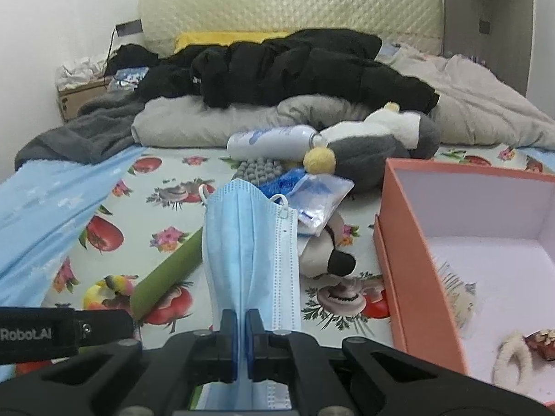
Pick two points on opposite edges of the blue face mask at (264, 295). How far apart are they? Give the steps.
True size ≈ 4.6 cm
Opposite edges: (209, 294), (300, 297)
Apparent size = √((300 − 209)² + (297 − 294)²) = 91 px
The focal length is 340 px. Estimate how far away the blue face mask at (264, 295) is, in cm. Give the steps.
Depth = focal length × true size / apparent size = 340 × 4.6 / 91 = 17.2 cm
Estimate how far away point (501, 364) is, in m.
0.25
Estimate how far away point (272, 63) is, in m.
0.78
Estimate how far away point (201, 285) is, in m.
0.43
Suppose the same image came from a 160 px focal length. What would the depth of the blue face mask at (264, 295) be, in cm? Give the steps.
Depth = focal length × true size / apparent size = 160 × 4.6 / 91 = 8.1 cm
